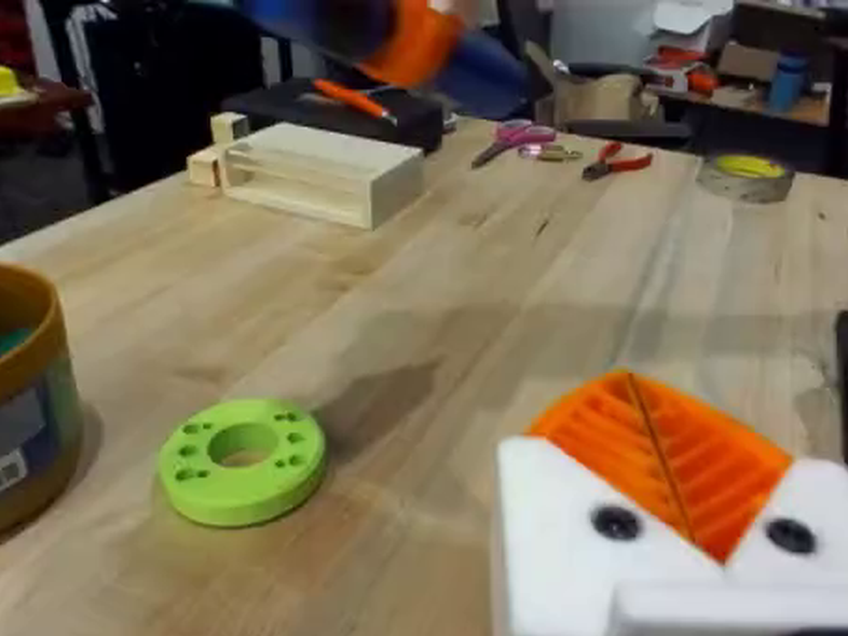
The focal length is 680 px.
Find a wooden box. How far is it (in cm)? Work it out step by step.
Position in the image: (319, 172)
Endpoints: (222, 156), (418, 194)
Size in the image = √((418 − 222)² + (194 − 156)²) = 200 px
Real size ≈ 20.9 cm
Distance = focal length × real size ÷ size in the image = 680 × 20.9 ÷ 200 = 71.1 cm
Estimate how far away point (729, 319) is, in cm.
56.0
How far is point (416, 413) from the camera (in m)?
0.440
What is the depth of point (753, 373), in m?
0.497
